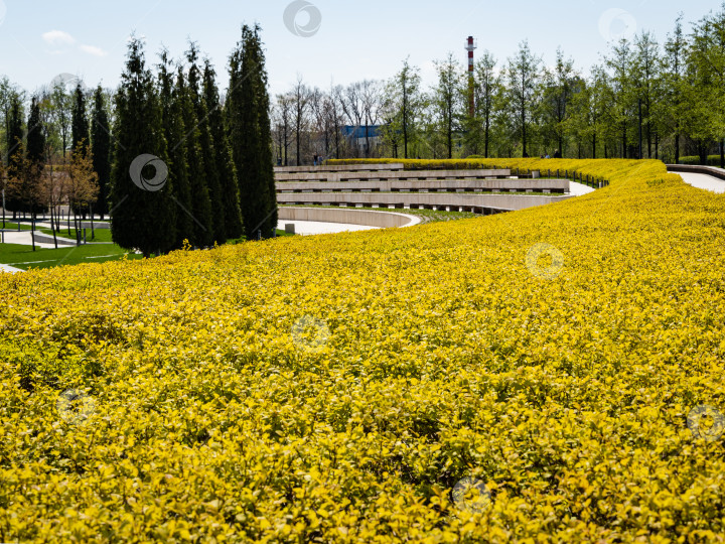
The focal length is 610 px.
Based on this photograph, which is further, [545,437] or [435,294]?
[435,294]

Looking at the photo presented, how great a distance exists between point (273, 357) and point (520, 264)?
5.25 metres

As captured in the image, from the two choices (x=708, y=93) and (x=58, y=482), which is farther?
(x=708, y=93)

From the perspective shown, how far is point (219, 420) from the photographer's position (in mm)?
4317

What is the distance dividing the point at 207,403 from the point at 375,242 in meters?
9.27

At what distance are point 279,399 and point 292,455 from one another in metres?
0.99

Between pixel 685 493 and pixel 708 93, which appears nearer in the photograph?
pixel 685 493

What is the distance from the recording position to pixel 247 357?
562 centimetres

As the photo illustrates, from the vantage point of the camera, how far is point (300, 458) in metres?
3.72

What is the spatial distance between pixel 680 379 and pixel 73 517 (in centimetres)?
406

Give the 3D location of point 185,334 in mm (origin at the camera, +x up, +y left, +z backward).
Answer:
(-653, 1833, -6367)

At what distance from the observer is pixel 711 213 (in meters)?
14.3

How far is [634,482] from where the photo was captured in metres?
3.28

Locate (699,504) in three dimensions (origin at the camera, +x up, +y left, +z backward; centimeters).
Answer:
(-118, -171, -310)

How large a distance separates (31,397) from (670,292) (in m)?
6.74

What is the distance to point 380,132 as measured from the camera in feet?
246

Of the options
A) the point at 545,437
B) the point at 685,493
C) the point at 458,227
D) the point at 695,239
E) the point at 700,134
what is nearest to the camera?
the point at 685,493

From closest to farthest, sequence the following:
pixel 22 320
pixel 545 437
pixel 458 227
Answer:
pixel 545 437, pixel 22 320, pixel 458 227

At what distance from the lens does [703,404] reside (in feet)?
13.8

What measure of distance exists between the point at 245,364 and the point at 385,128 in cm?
6860

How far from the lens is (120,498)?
331cm

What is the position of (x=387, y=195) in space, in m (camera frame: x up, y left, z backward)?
(5.01, -1.63, -40.36)

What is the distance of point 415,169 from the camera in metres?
53.3
